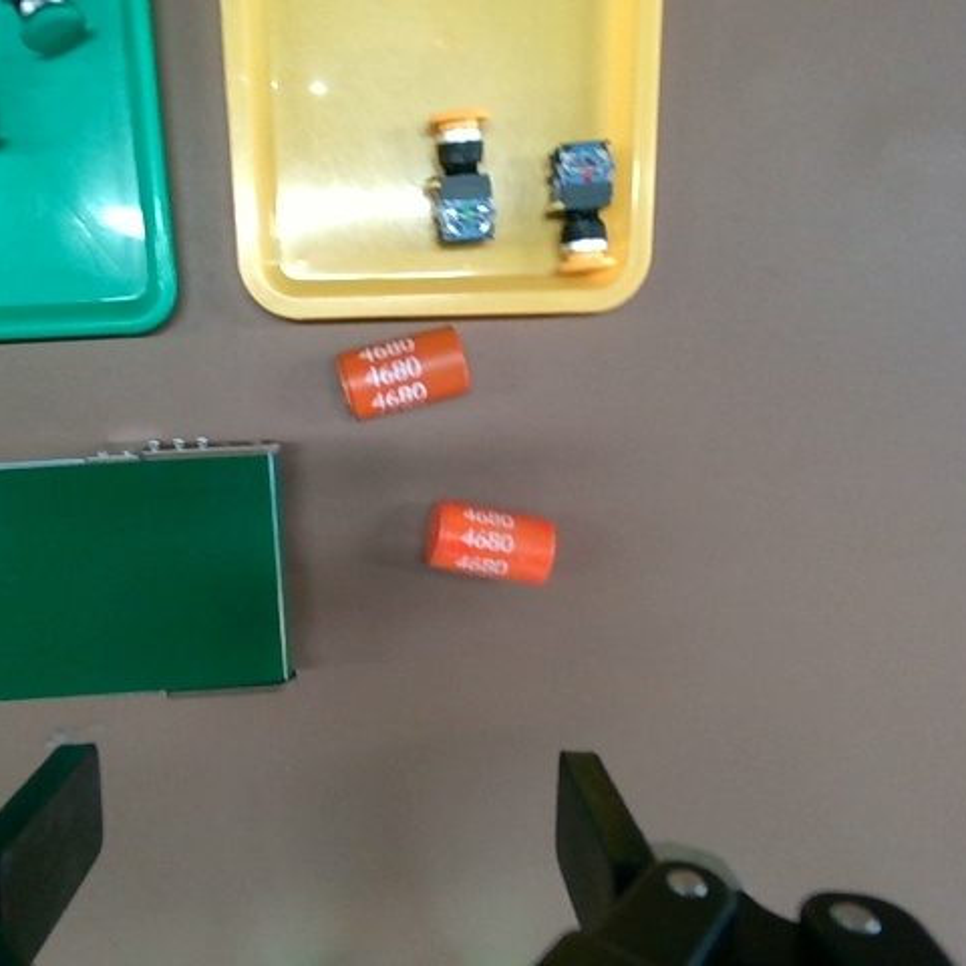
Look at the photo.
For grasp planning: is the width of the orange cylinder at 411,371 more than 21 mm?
yep
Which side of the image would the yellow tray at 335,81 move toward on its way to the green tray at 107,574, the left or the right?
left
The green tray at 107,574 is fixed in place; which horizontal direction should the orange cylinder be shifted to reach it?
left
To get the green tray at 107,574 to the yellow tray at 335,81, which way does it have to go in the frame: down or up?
up
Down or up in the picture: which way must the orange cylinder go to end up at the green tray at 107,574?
down
